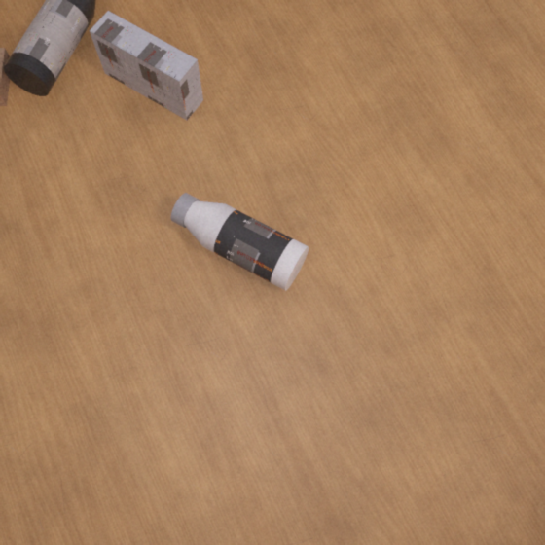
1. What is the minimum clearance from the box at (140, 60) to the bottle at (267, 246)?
Approx. 9.7 centimeters.
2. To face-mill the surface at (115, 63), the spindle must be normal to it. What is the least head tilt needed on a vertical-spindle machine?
Approx. 90°.
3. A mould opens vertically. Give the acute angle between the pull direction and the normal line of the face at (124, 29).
Approx. 0°.
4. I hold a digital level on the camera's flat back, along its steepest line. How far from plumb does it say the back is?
Approx. 70°.
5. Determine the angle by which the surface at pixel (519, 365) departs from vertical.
Approx. 90°.
